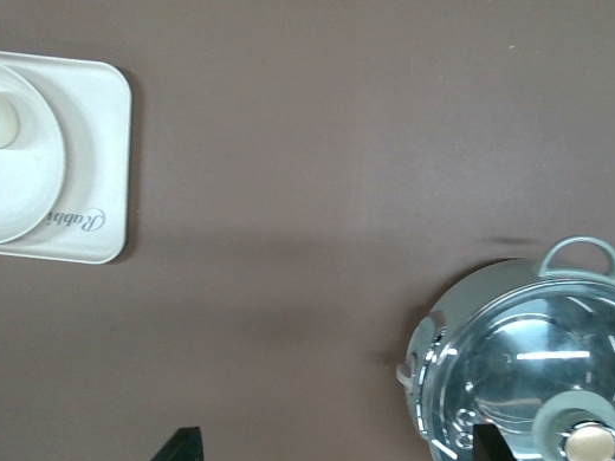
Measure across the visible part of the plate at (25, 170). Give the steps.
Real size: about 16.6 cm
Edges: (26, 80), (26, 232)
Size in pixels = 232 - 80 = 152 px
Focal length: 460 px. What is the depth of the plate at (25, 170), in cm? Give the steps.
Depth = focal length * real size / size in pixels = 460 * 16.6 / 152 = 50.2 cm
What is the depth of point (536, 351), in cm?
48.0
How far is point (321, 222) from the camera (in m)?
0.515
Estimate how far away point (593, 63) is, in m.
0.487
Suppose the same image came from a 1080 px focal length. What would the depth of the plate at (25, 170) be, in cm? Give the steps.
Depth = focal length * real size / size in pixels = 1080 * 16.6 / 152 = 117.9 cm
